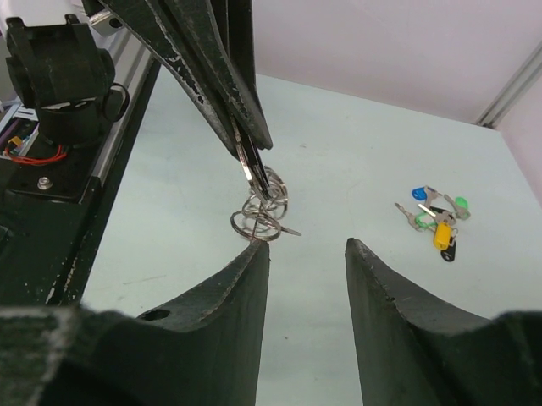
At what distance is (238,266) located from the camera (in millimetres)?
109

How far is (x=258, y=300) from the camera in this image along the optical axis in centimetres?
11.6

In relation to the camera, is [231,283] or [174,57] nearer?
[231,283]

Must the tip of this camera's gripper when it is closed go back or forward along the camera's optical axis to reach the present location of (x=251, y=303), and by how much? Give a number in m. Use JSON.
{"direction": "back", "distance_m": 0.048}

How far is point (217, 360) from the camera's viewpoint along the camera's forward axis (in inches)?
2.60

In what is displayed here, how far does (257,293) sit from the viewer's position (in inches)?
4.56

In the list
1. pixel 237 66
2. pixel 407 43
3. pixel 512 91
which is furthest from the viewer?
pixel 512 91

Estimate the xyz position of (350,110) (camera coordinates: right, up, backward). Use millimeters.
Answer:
(149, 174, -672)

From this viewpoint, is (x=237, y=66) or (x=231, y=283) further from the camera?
(x=237, y=66)

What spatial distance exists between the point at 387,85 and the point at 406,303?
0.76 m

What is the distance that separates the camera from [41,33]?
1.192 ft

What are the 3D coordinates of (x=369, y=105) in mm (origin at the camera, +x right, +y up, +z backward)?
(194, 192, -699)

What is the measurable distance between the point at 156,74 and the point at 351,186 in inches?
14.30

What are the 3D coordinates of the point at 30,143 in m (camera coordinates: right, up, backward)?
(-0.288, 0.072, -0.467)

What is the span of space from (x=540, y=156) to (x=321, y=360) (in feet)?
1.97

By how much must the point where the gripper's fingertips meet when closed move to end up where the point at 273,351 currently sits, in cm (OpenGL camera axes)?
(-1.1, -13.6, -22.9)

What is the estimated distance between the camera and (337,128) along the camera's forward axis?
0.63 metres

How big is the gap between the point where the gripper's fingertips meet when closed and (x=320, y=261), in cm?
31.7

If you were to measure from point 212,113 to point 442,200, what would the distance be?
0.53 m

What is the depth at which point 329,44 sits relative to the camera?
2.270 ft

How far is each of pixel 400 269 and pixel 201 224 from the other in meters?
0.27

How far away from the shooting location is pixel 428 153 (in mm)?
647

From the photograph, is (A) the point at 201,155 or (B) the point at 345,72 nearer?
(A) the point at 201,155

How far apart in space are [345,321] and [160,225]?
243mm

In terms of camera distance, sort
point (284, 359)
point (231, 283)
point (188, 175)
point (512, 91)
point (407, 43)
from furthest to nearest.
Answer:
1. point (512, 91)
2. point (407, 43)
3. point (188, 175)
4. point (284, 359)
5. point (231, 283)

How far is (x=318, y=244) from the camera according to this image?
47.2 centimetres

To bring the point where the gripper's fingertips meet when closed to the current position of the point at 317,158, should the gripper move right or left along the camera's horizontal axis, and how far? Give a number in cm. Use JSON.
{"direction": "right", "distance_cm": 5.9}
